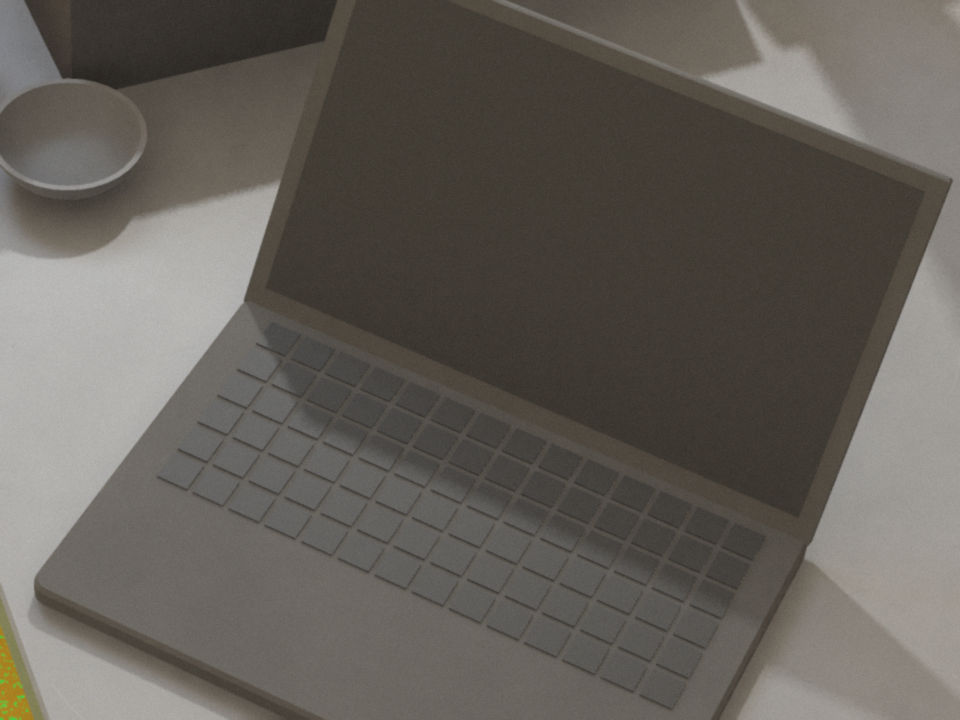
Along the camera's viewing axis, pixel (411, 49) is 137 cm out.
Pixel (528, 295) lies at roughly 138 cm from the camera.
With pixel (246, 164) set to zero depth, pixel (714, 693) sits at -21 cm.
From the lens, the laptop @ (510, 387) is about 139 cm away.
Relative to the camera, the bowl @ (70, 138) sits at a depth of 150 cm.
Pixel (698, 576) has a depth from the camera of 134 cm.
